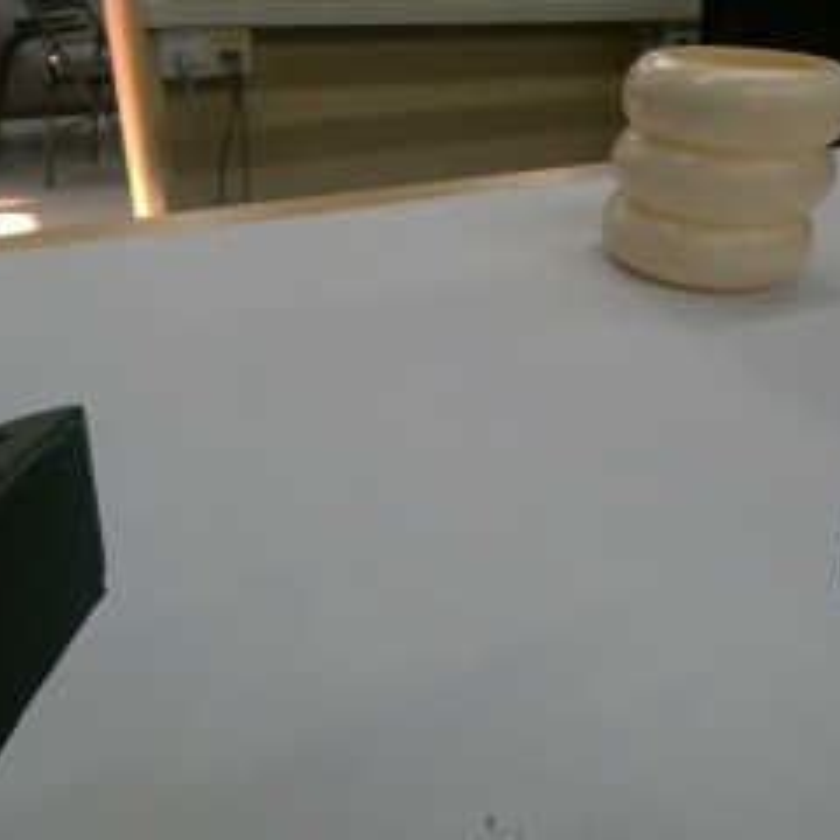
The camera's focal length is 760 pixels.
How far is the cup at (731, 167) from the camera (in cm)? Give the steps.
Real size ≈ 10.0 cm
Opposite edges: (613, 148), (831, 184)
Size in the image = √((831 − 613)² + (184 − 148)²) = 221 px
Distance from the camera = focal length × real size / size in the image = 760 × 10.0 / 221 = 34.4 cm
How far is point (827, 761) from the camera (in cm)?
16.1
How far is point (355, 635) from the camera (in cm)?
18.9
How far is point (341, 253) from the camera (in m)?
0.414
